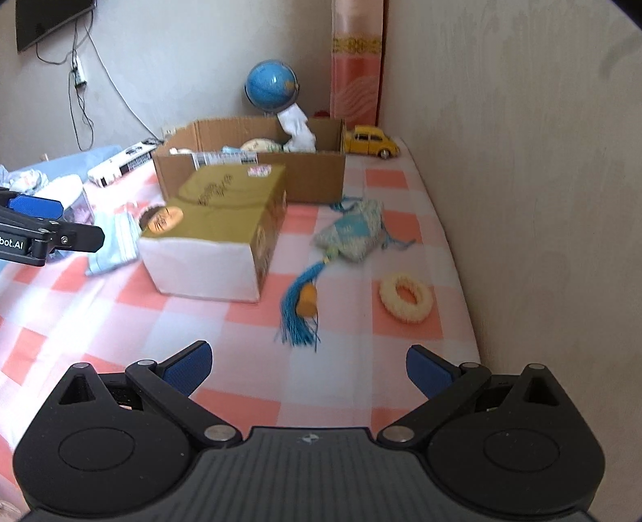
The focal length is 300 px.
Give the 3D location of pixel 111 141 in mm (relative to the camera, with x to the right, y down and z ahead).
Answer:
(-1138, -679, 1275)

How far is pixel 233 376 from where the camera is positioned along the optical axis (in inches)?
7.11

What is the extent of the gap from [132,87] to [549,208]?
5.388 feet

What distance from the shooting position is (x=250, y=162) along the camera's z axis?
0.994 feet

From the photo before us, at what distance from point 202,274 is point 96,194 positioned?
1.131 ft

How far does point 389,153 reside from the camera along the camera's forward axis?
45.4 centimetres

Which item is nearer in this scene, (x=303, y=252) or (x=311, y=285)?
(x=311, y=285)

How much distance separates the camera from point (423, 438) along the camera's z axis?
0.169 feet

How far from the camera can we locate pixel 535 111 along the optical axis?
0.478 ft

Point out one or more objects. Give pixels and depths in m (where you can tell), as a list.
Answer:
- box (316, 180): 0.315 m
- yellow toy car (371, 141): 0.444 m
- tissue pack (223, 224): 0.206 m
- mask (114, 240): 0.250 m
- blue tassel (288, 308): 0.222 m
- cream ring (406, 297)

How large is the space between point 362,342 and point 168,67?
1.467 m

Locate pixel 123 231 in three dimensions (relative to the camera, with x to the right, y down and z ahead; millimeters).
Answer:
(-198, -32, 256)

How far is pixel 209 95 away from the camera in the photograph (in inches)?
45.80

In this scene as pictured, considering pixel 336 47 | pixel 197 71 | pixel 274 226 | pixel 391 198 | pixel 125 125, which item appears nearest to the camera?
pixel 274 226

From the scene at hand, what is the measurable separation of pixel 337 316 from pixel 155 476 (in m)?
0.188

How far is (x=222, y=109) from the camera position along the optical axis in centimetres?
121.0

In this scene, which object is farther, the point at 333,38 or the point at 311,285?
the point at 333,38

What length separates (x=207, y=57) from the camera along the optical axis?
1.038 metres
